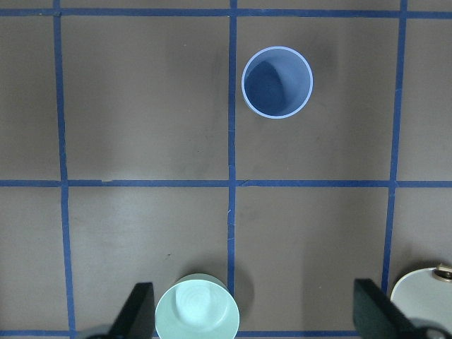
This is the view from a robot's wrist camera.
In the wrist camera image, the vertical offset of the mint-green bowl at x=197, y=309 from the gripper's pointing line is 7.6 in down.
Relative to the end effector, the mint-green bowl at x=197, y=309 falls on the left.
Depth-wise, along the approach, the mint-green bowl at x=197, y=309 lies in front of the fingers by 12.9 in.
